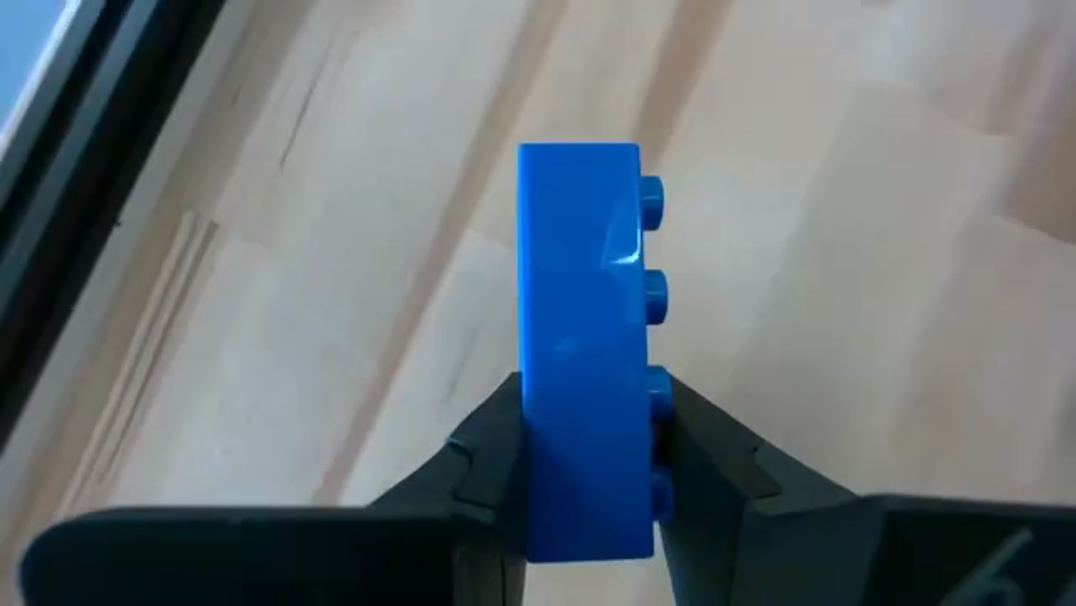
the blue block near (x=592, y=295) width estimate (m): 0.019
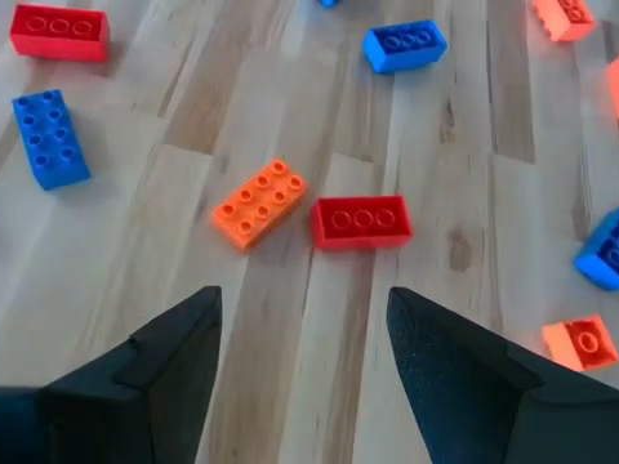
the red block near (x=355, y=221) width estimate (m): 0.035
